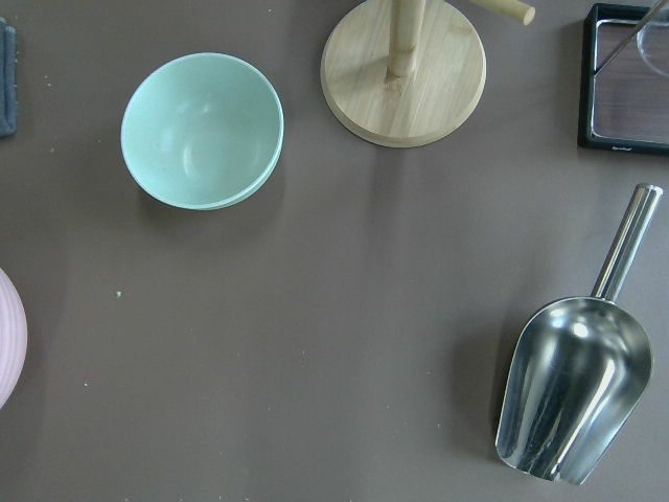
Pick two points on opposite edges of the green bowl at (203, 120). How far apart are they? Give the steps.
Real size ≈ 13.3 cm
Edges: (121, 131), (282, 131)
Size in the image = 282 - 121 = 161 px
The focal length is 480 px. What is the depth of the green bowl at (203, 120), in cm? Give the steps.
Depth = focal length × real size / size in the image = 480 × 13.3 / 161 = 39.7 cm
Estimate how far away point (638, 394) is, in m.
0.353
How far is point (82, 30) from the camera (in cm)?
47.9
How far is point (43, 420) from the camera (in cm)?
41.4
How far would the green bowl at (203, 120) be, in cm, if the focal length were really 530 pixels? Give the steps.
Depth = focal length × real size / size in the image = 530 × 13.3 / 161 = 43.8 cm
